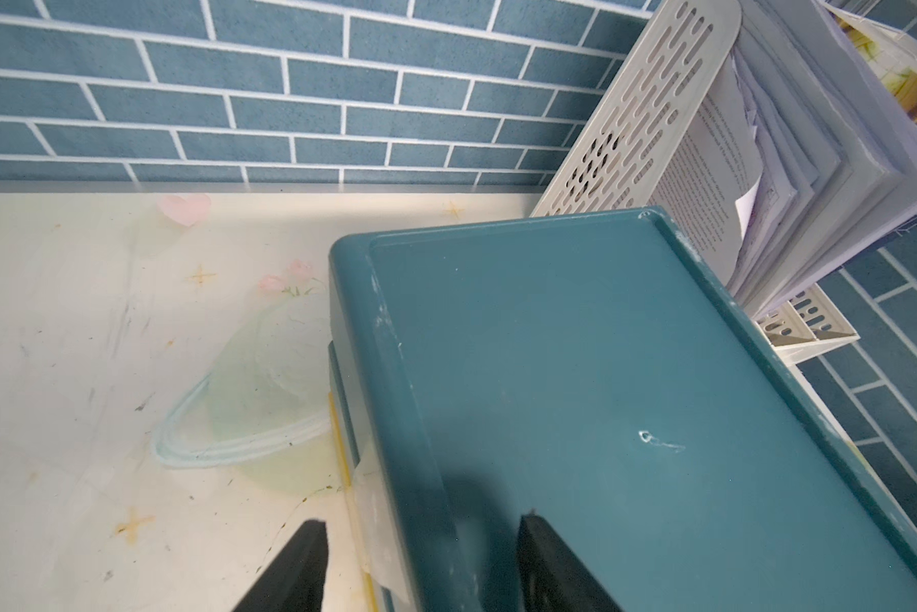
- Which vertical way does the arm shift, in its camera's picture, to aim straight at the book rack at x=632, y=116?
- Move the hand up.
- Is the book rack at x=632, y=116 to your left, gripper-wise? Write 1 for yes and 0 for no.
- 0
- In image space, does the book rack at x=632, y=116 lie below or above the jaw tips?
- The book rack at x=632, y=116 appears above the jaw tips in the photo.
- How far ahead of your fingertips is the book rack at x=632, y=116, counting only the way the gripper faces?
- Roughly 32.4 cm ahead of the tips.
